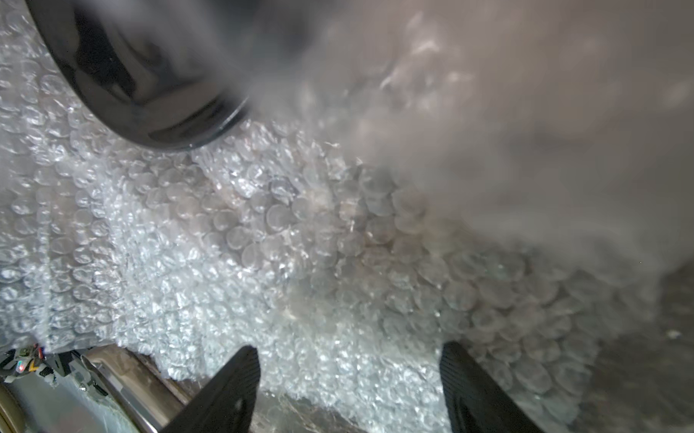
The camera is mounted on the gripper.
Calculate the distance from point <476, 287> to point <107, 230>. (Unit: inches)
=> 8.3 in
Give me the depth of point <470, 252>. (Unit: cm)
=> 8.3 cm
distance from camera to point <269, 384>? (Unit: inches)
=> 6.0 in
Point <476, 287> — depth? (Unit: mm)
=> 86 mm
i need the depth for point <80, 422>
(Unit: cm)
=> 35.3 cm
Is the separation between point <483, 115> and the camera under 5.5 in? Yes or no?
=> yes
